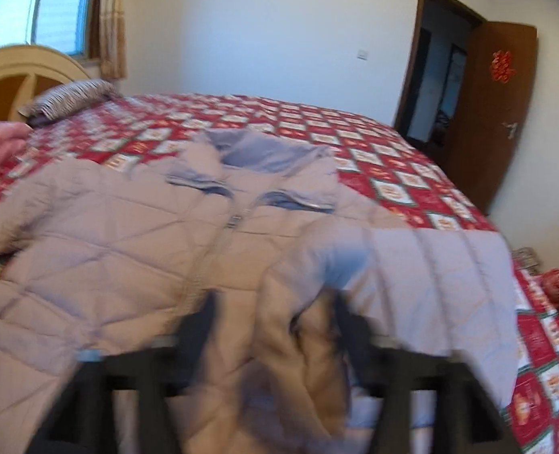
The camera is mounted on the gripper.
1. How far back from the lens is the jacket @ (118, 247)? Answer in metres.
Approx. 0.204 meters
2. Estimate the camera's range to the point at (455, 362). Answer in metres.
Approx. 0.054 meters
